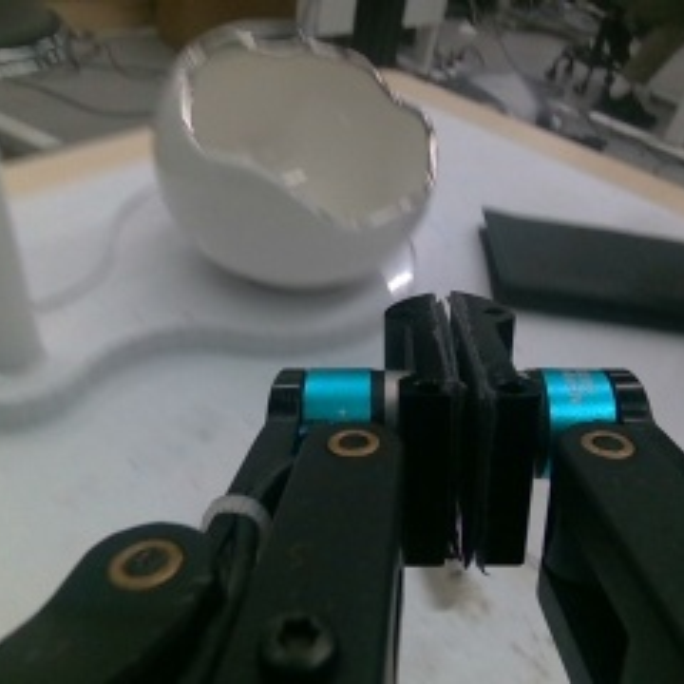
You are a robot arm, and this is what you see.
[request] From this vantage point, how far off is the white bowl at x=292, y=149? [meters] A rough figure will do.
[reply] 0.34 m
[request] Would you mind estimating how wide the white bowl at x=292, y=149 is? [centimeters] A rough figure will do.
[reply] 12 cm
